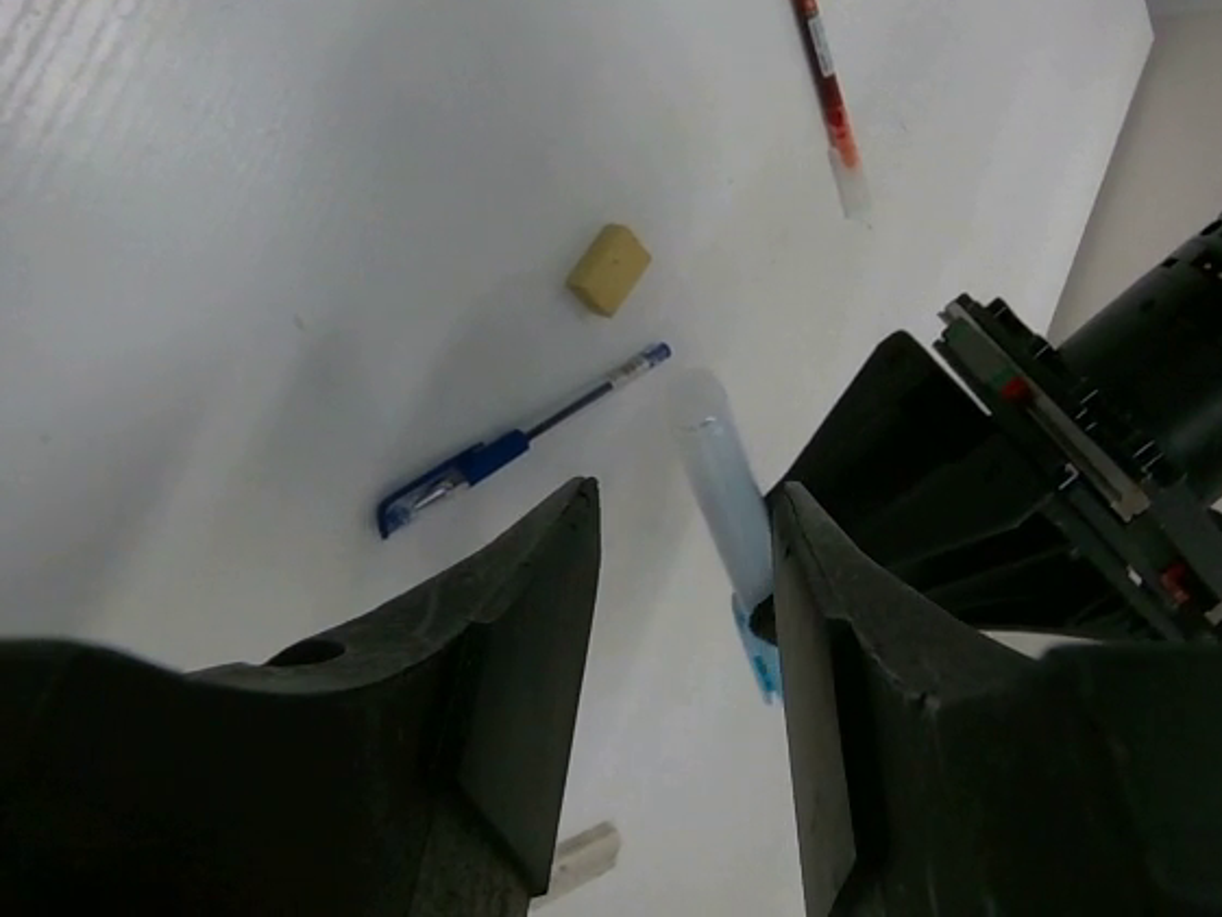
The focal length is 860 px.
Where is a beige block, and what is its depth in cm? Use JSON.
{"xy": [617, 258], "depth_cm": 35.0}
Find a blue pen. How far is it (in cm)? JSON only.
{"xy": [467, 469], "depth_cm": 32.3}
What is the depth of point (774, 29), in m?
0.405
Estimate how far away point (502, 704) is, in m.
0.086
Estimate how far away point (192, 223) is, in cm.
24.3
